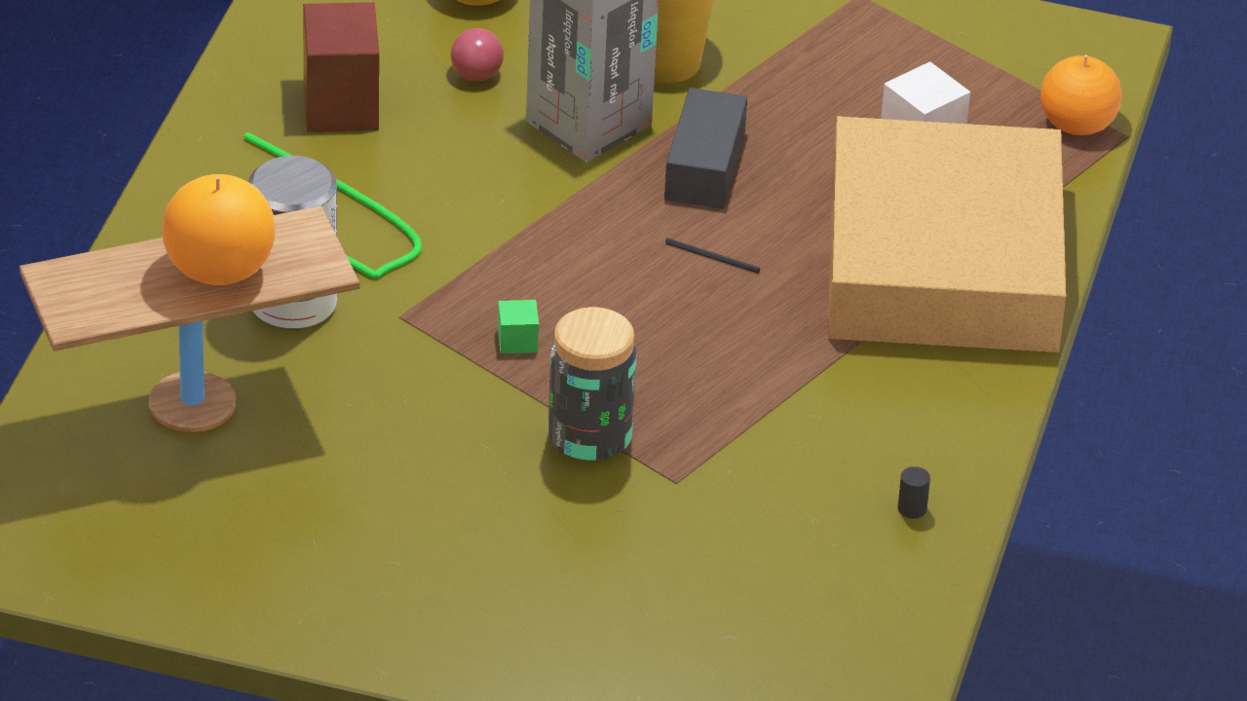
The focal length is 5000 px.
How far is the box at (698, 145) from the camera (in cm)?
401.5
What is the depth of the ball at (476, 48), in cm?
396.2
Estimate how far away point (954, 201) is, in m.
3.829
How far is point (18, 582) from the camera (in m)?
3.553
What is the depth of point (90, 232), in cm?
498.6
